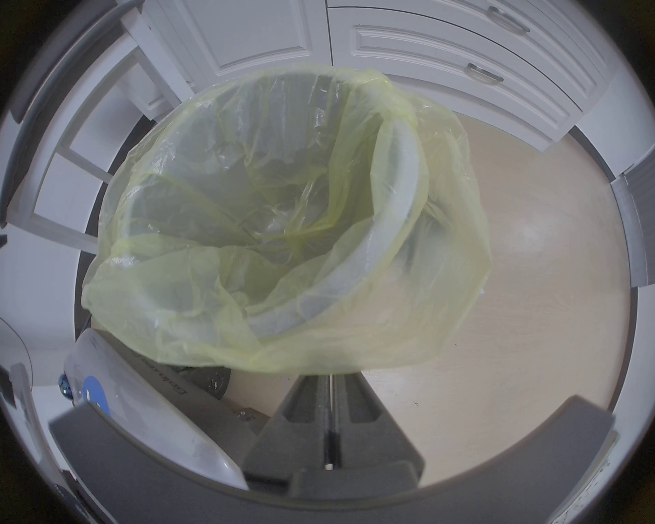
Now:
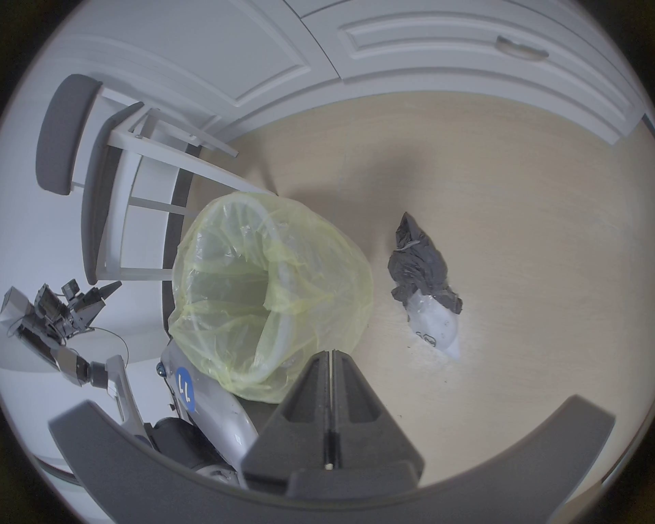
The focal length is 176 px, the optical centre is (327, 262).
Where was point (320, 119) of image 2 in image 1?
hidden
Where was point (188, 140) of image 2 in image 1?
[145, 110]
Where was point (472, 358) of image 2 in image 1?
[475, 312]
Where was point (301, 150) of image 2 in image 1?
hidden
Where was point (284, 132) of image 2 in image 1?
hidden
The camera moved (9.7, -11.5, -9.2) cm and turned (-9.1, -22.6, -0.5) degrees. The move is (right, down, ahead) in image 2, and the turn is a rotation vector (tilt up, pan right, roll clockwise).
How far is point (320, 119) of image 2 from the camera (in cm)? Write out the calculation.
In image 1: hidden, so can't triangulate
Estimated depth: about 42.7 cm
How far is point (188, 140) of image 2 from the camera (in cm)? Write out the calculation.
In image 1: (145, 110)
Lens distortion: too large to triangulate
Estimated depth: about 59.9 cm
